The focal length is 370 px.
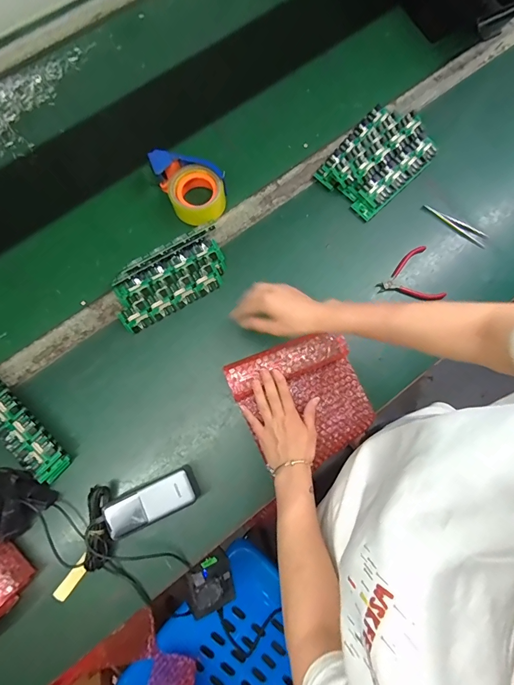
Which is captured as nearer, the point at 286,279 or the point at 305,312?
the point at 305,312

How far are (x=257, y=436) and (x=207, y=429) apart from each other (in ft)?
0.27

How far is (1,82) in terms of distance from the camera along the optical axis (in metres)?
0.75

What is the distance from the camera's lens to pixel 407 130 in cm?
69.5

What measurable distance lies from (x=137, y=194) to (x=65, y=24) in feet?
1.38

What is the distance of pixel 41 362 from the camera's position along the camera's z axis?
0.62m

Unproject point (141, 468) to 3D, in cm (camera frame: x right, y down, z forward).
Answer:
(-18.6, 20.4, 59.7)

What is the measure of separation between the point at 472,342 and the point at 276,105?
24.41 inches

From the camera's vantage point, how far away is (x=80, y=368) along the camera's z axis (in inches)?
24.24

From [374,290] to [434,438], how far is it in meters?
0.41

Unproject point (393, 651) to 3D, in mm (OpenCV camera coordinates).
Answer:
(86, 195, 233)

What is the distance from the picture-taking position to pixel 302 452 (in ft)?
1.78

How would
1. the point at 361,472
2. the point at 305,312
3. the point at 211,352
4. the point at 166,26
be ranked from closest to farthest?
the point at 361,472
the point at 305,312
the point at 211,352
the point at 166,26

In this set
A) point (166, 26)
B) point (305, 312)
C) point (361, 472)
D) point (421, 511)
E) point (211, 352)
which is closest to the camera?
point (421, 511)

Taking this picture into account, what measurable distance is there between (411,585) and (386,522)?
0.159ft

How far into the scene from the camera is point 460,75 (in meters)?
0.76

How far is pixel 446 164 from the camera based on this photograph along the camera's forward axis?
1017mm

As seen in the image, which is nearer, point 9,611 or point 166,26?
point 9,611

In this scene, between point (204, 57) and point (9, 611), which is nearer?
point (9, 611)

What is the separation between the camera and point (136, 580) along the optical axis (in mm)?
559

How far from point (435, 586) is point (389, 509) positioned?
0.07 meters

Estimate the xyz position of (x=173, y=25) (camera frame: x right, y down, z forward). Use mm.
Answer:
(-177, -673, 784)

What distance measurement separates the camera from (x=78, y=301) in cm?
65.5
